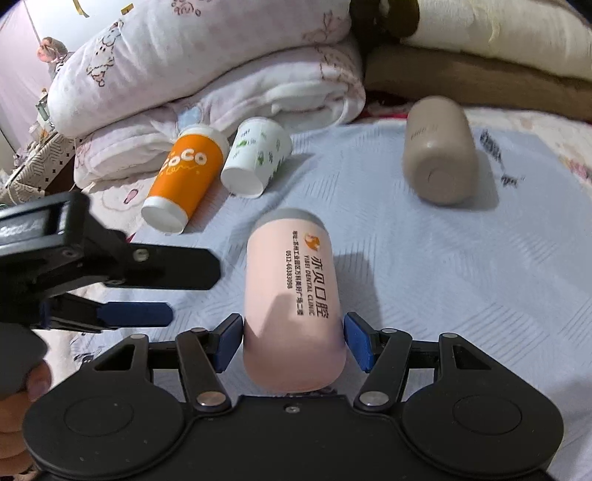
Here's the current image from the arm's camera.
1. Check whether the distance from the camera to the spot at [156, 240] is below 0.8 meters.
yes
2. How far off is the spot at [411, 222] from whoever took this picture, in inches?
9.1 inches
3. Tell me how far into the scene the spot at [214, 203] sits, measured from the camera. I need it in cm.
32.9 centimeters
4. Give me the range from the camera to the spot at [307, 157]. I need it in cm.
33.3 centimeters
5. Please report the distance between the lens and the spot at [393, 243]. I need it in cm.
22.4 centimeters
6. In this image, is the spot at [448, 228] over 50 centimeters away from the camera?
no
